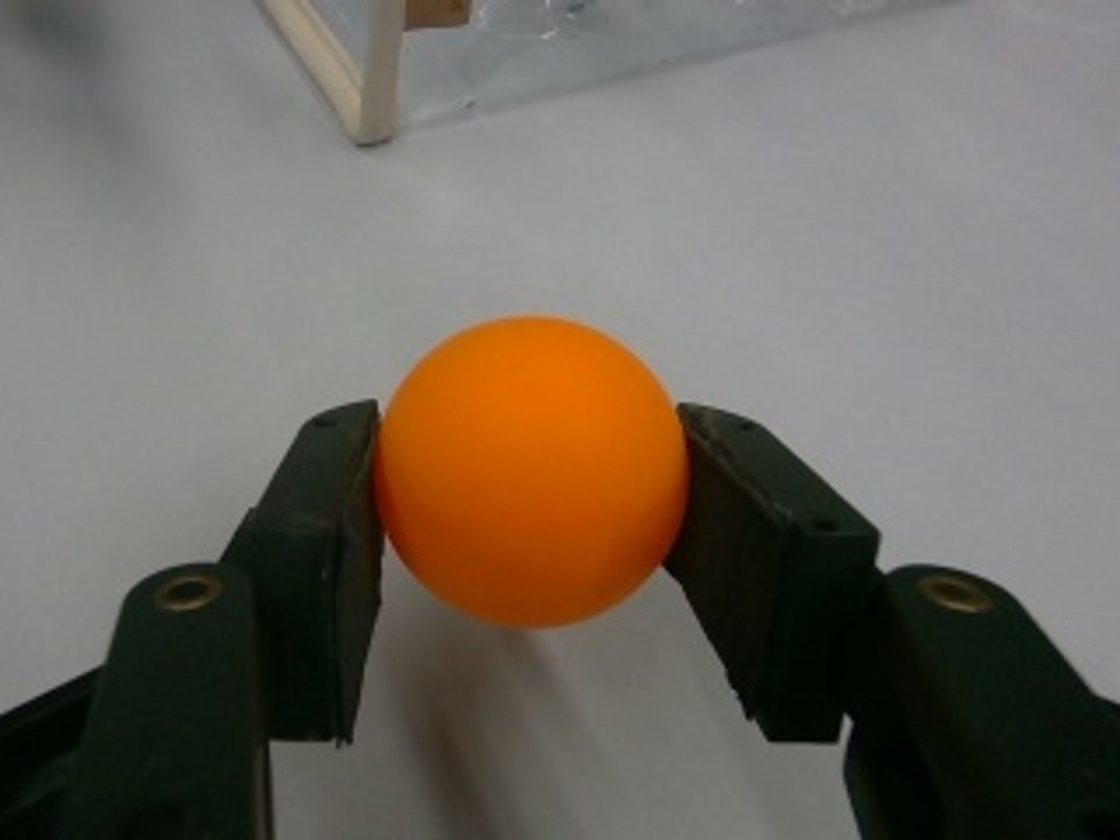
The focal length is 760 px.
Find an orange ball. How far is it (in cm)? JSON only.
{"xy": [530, 467], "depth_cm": 7.1}
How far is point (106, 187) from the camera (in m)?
0.177
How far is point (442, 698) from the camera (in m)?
0.126
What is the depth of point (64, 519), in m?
0.135
